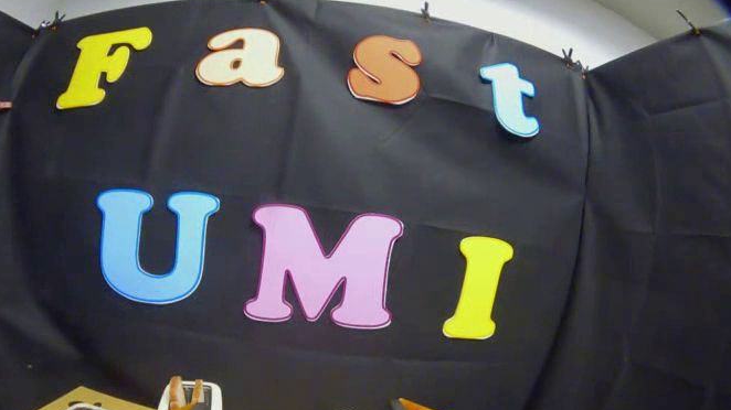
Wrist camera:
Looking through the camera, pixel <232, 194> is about 0.796 m away.
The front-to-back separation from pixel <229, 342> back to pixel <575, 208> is 0.209 m.
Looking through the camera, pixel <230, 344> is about 0.739 m away.
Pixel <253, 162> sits 0.817 m from the camera.
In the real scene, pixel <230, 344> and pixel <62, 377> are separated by 0.590 m, point to point.
